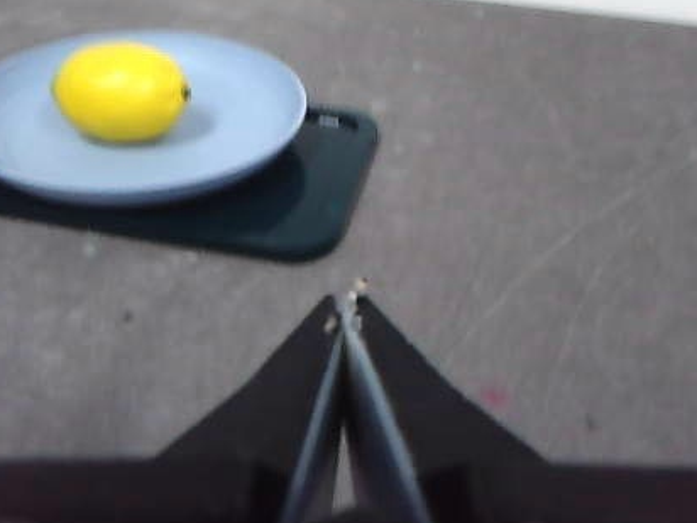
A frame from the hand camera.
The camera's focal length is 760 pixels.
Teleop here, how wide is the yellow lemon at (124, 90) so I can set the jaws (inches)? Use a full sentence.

The estimated width of the yellow lemon at (124, 90) is 2.9 in.

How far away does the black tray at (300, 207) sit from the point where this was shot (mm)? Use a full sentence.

From the viewpoint of this photo, the black tray at (300, 207) is 408 mm away.

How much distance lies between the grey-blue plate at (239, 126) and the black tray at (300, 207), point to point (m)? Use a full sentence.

A straight line from the grey-blue plate at (239, 126) to the black tray at (300, 207) would be 0.086 m long.

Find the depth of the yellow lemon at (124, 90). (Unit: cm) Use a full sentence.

The yellow lemon at (124, 90) is at a depth of 41.4 cm.

